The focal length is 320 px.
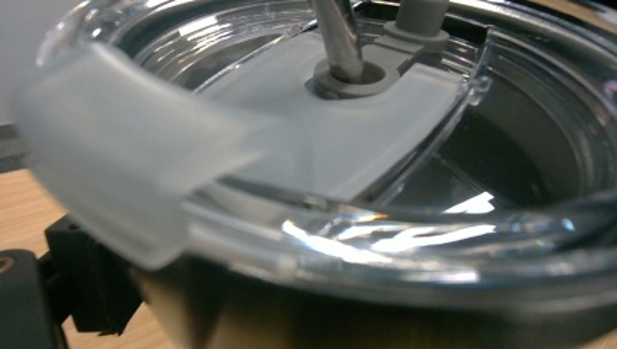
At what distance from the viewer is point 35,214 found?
0.327 m
